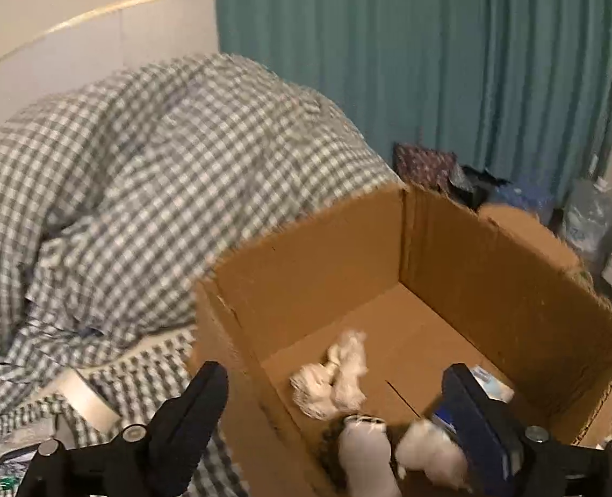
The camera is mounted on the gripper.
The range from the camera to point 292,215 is 42.8 cm.
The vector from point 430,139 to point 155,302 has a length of 191.8 cm.
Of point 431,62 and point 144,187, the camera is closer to point 144,187.
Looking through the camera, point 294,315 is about 34.9 cm away.
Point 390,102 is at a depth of 160.0 cm.
